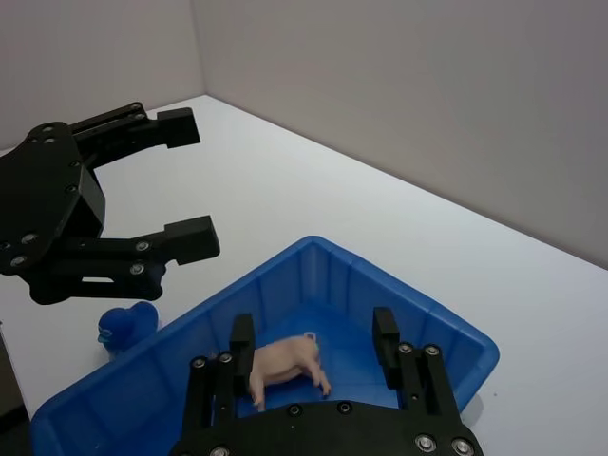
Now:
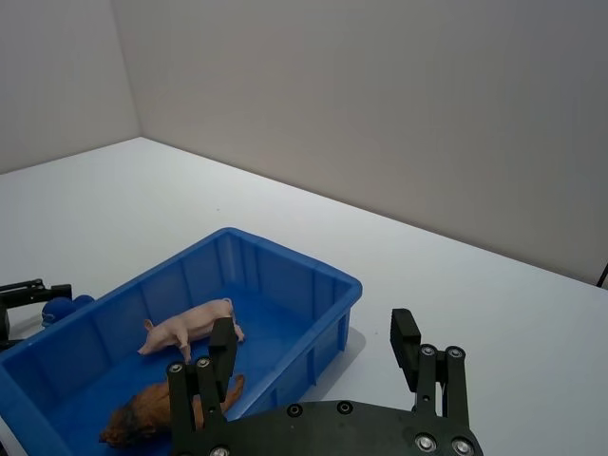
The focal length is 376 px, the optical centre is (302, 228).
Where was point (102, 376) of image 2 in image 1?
[162, 412]
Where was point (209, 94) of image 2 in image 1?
[286, 51]
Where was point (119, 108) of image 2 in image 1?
[184, 63]
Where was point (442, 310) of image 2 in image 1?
[585, 370]
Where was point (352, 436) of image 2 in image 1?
on the gripper
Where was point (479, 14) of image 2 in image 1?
out of view
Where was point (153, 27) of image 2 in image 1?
out of view
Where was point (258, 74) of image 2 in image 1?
[351, 30]
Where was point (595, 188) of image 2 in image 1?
out of view
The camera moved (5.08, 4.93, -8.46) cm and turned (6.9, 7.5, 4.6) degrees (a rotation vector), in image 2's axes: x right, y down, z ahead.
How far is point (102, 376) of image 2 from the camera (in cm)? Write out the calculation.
In image 1: (162, 412)
Lens distortion: small
With the camera's turn undone = (162, 412) rotated by (-6.9, -7.5, -4.6) degrees = (109, 500)
Disparity in y = 500 - 376 = 124 px
Pixels from centre = 500 - 228 = 272 px
Depth = (focal length * move down - pixels from centre * move ahead) / disparity = (376 * 4.93 - 272 * (-8.46)) / 124 = (1853.68 - (-2301.12)) / 124 = 4154.8 / 124 = 33.5 cm
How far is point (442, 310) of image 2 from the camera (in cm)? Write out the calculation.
In image 1: (585, 370)
Lens distortion: small
With the camera's turn undone = (585, 370) rotated by (-6.9, -7.5, -4.6) degrees = (537, 388)
Disparity in x = 537 - 442 = 95 px
Pixels from centre = 537 - 302 = 235 px
Depth = (focal length * move right - pixels from centre * move ahead) / disparity = (376 * 5.08 - 235 * (-8.46)) / 95 = (1910.08 - (-1988.1)) / 95 = 3898.18 / 95 = 41.0 cm
